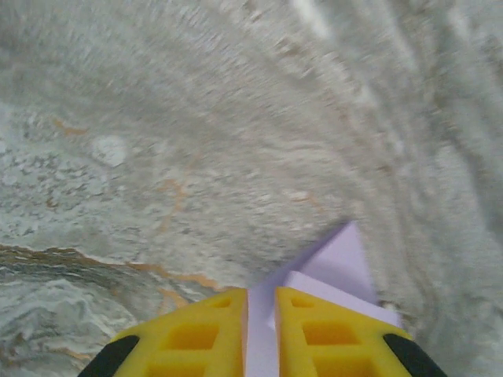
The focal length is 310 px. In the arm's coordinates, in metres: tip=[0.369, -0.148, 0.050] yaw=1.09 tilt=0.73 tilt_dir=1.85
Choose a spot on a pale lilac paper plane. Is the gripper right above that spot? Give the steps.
Pale lilac paper plane: at (331, 271)
Where the gripper would land: (210, 278)
Offset right in the picture ≈ 0.069 m
Offset up in the picture ≈ -0.006 m, after correcting for the viewing angle (in raw pixels, the point is above the landing spot)
Picture right, in the arm's axes = (cos(yaw), sin(yaw)) = (cos(1.09), sin(1.09)) = (0.462, 0.887)
Picture up, in the arm's axes = (-sin(yaw), cos(yaw)) = (-0.887, 0.462)
Move = offset right * picture right + offset up * picture up = 0.069 * (0.462, 0.887) + (-0.006) * (-0.887, 0.462) = (0.037, 0.058) m
Goal = tip + move = (0.369, -0.148) + (0.037, 0.058) = (0.406, -0.090) m
Length of the move = sqrt(0.037^2 + 0.058^2) = 0.069 m
Lined up (within 0.02 m)? 0.069 >= 0.02, so no
